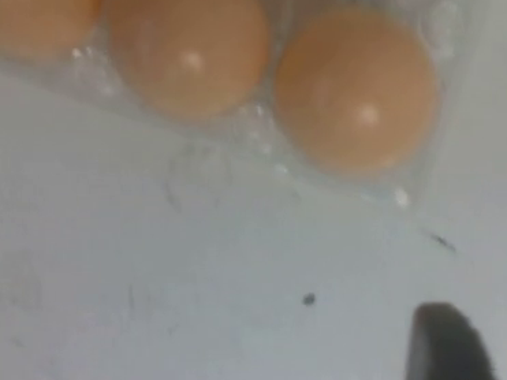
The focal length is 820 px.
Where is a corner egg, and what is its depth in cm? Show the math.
Pixel: (357, 88)
Opposite edges: (296, 30), (416, 149)
Size in the image = √((416 − 296)² + (149 − 30)²) = 169 px
True size ≈ 4.6 cm
Distance = focal length × true size ÷ size in the image = 820 × 4.6 ÷ 169 = 22.3 cm
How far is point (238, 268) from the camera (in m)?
0.273
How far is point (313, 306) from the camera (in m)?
0.274
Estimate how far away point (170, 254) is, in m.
0.273
